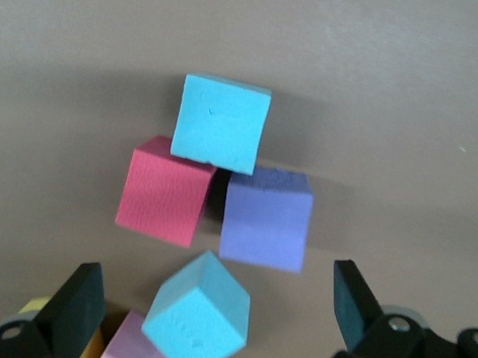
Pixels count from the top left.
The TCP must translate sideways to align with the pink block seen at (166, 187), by 0.044 metres left.
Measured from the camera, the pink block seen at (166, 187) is 0.284 metres away.
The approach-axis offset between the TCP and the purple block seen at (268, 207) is 0.119 metres.
